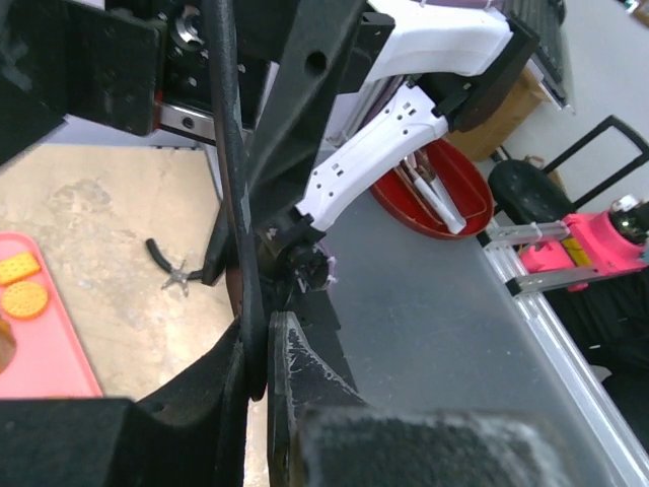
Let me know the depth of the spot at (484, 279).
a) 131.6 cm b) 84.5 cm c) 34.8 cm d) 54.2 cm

b)

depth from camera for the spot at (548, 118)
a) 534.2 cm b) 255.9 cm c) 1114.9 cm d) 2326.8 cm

b)

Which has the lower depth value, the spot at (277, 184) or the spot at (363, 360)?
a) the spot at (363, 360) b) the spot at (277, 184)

b)

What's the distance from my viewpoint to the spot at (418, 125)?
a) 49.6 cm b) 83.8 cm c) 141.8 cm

a)

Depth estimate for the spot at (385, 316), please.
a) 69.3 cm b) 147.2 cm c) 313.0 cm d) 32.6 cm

a)

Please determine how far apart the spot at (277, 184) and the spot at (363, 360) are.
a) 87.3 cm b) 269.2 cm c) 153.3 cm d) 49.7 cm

d)

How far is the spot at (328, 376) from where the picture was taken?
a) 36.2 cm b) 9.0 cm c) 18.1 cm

b)

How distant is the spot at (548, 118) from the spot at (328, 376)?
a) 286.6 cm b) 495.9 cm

a)

